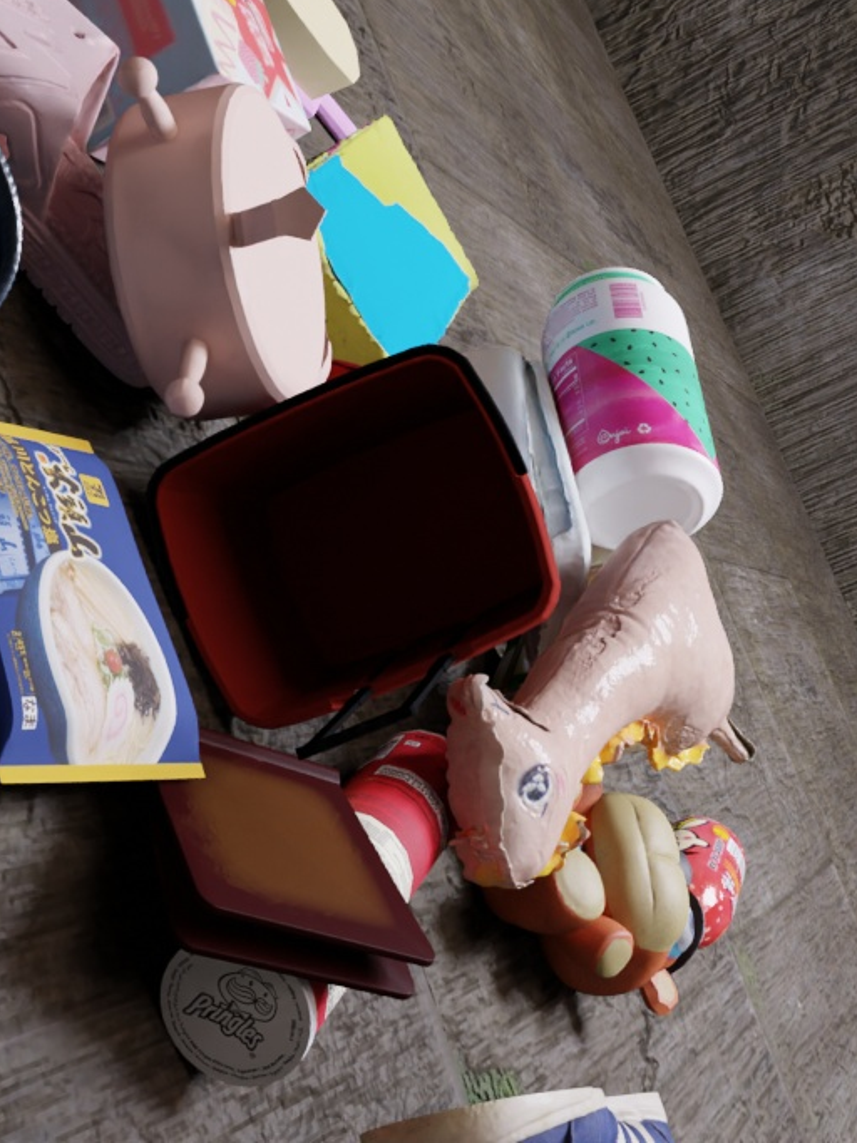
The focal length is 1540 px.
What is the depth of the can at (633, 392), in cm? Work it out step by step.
Edge pixels: (599, 269), (656, 521)
Actual span across the view ≈ 15.2 cm
Span in pixels = √((656 - 599)² + (521 - 269)²) = 258 px
Depth = focal length · actual span / span in pixels = 1540 · 15.2 / 258 = 90.7 cm
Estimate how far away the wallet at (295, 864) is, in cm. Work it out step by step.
Edge pixels: (144, 830), (447, 830)
Actual span across the view ≈ 10.1 cm
Span in pixels = 447 - 144 = 303 px
Depth = focal length · actual span / span in pixels = 1540 · 10.1 / 303 = 51.3 cm
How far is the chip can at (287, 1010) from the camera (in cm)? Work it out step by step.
Edge pixels: (424, 729), (194, 1069)
Actual span across the view ≈ 15.5 cm
Span in pixels = √((424 - 194)² + (1069 - 729)²) = 410 px
Depth = focal length · actual span / span in pixels = 1540 · 15.5 / 410 = 58.2 cm
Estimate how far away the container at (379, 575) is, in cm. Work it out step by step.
Edge pixels: (182, 628), (528, 470)
Actual span across the view ≈ 14.7 cm
Span in pixels = √((528 - 182)² + (628 - 470)²) = 380 px
Depth = focal length · actual span / span in pixels = 1540 · 14.7 / 380 = 59.6 cm
